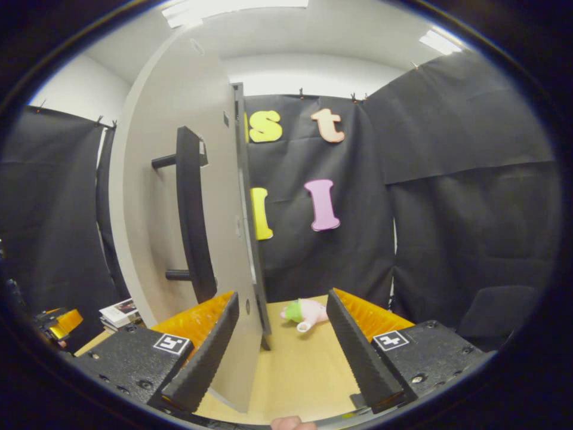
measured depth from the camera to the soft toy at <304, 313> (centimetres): 61.2
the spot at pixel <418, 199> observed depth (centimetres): 86.5
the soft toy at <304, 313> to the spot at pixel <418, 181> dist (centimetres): 91.2
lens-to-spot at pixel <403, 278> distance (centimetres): 100.3
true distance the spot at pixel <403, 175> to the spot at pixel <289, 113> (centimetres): 79.7
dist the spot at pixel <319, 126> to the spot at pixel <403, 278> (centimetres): 119.2
